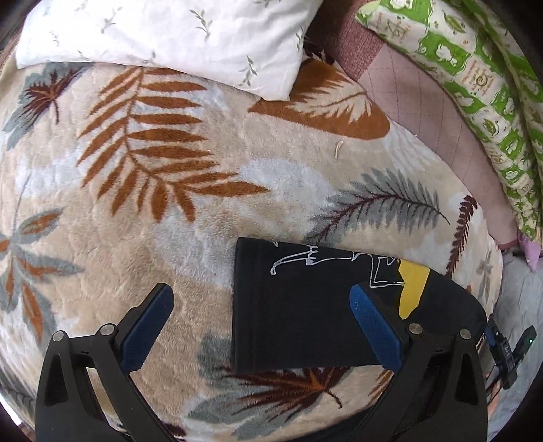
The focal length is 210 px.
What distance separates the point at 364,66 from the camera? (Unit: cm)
16.9 centimeters.

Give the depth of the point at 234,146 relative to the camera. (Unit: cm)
Maybe 14.8 centimeters.

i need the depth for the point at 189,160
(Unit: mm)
The depth is 138 millimeters.

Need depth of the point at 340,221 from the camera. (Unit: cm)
I'd say 16.2 centimeters.

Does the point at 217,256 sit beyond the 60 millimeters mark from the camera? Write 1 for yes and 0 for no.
1

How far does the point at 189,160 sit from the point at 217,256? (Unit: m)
Estimated: 0.070 meters.

